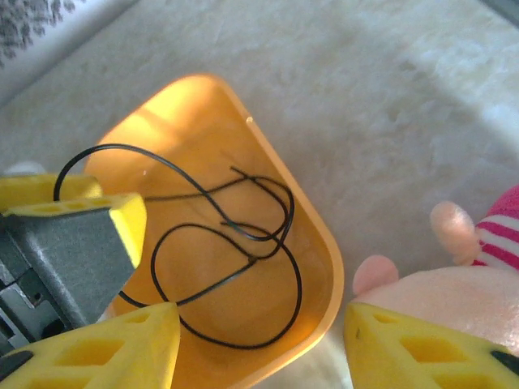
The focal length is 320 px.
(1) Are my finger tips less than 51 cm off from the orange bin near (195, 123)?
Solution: yep
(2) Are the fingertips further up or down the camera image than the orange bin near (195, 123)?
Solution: down
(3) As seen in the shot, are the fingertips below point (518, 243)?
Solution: yep
